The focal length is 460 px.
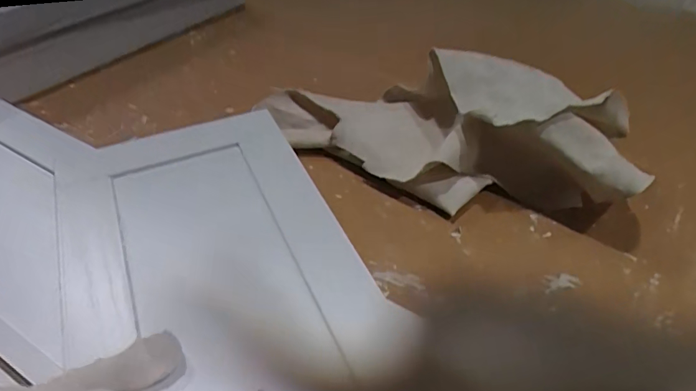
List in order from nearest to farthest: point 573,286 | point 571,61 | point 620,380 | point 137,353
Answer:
point 137,353
point 620,380
point 573,286
point 571,61

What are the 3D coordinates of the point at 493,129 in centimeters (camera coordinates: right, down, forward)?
(12.2, -5.5, 38.1)

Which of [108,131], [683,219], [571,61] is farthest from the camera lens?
[571,61]

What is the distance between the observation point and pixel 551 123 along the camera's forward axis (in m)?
0.381

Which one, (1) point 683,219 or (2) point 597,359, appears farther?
(1) point 683,219

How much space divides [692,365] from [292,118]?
37.6cm

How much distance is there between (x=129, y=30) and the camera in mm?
467

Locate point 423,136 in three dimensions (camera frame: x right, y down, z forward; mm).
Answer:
(79, -62, 475)

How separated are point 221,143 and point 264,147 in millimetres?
41

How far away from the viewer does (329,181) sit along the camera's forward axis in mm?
446

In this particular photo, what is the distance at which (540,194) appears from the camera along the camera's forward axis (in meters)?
0.422

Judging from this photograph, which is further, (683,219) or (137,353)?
(683,219)

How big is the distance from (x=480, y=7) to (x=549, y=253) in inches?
8.57

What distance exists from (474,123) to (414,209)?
3.70 inches

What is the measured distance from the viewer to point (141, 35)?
0.467 m

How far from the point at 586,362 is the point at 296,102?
0.329 meters

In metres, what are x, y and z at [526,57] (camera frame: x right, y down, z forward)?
(0.228, -0.175, 0.579)

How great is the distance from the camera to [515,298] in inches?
13.94

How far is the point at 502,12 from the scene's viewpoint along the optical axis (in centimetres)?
44.6

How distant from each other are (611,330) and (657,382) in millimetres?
41

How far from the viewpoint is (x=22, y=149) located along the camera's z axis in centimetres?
39.3

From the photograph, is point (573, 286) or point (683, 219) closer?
point (573, 286)

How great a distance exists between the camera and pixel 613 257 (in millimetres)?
385
